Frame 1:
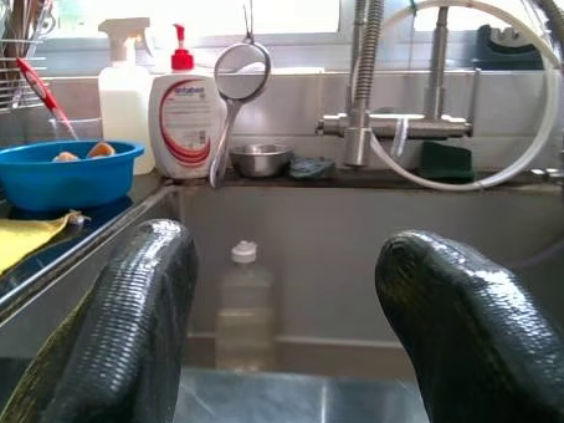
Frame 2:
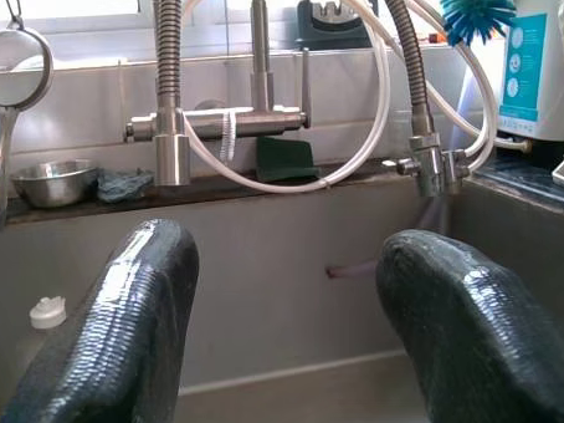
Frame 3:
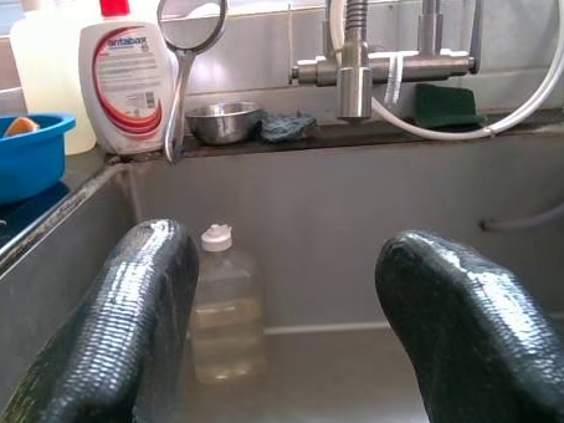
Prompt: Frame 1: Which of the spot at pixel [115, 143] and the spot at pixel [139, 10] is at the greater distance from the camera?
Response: spot at pixel [139, 10]

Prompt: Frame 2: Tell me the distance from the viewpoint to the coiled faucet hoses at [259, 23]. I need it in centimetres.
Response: 48.2

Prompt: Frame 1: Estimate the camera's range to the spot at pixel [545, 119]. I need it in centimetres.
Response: 62.2

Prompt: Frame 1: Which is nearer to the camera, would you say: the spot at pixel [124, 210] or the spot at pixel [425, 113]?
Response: spot at pixel [124, 210]

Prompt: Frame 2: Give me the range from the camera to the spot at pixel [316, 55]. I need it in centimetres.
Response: 54.1

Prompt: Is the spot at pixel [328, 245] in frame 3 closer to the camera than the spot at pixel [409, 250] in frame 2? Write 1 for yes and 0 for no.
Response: 0

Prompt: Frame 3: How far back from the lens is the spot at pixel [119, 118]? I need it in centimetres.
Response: 50.1

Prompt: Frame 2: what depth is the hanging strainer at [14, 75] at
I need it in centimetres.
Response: 46.6

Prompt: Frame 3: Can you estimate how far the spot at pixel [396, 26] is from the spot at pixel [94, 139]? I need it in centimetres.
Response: 34.3

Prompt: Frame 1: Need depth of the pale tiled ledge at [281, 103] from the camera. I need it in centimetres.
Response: 66.7

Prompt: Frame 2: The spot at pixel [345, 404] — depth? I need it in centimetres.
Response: 53.7

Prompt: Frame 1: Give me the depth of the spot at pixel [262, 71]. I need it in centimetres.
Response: 64.6

